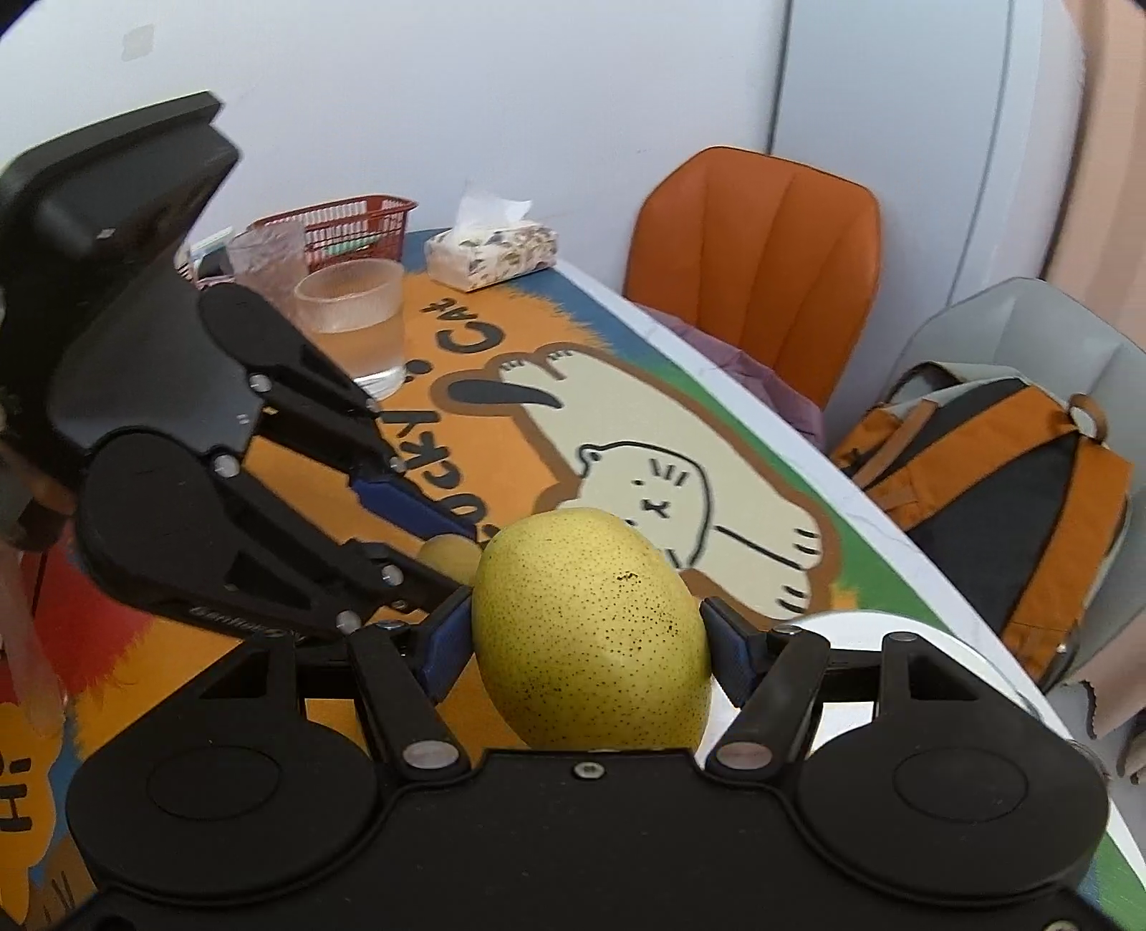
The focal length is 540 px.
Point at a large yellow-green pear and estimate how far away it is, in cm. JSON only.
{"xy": [590, 632], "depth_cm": 10.6}
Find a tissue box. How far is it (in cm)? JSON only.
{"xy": [491, 251], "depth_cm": 57.1}
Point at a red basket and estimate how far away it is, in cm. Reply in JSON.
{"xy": [344, 223], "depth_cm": 55.1}
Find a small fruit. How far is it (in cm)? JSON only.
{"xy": [446, 555], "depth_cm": 19.6}
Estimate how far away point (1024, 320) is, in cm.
50.2
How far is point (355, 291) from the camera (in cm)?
39.6
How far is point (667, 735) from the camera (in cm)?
10.4
